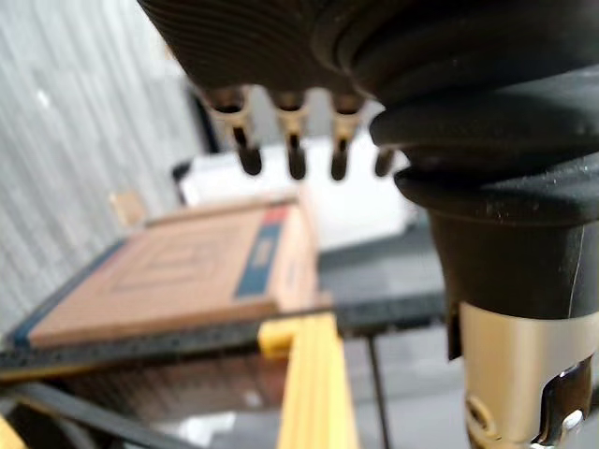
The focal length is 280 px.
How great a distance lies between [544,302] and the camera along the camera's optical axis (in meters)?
0.069

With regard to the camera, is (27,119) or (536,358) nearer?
(536,358)

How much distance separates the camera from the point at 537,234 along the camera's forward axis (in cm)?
6.2

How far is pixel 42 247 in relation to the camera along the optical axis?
0.695 meters

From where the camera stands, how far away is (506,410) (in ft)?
0.350

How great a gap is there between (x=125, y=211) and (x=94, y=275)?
0.321 metres

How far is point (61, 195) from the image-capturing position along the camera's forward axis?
76.1 centimetres

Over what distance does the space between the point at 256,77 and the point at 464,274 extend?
0.084 meters

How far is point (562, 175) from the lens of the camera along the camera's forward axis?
6.0cm

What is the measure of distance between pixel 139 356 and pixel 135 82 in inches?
43.50

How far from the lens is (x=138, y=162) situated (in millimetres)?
1041

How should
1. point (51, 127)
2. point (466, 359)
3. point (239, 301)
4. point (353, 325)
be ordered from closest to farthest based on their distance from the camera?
1. point (466, 359)
2. point (353, 325)
3. point (239, 301)
4. point (51, 127)

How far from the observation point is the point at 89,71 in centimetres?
88.3

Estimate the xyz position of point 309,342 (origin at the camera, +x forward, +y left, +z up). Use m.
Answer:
(0.336, 0.000, -0.130)

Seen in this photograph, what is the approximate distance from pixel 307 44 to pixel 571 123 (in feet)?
0.193

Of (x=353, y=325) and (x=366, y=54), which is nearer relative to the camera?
(x=366, y=54)

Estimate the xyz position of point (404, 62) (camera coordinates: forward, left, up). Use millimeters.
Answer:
(62, -21, 37)
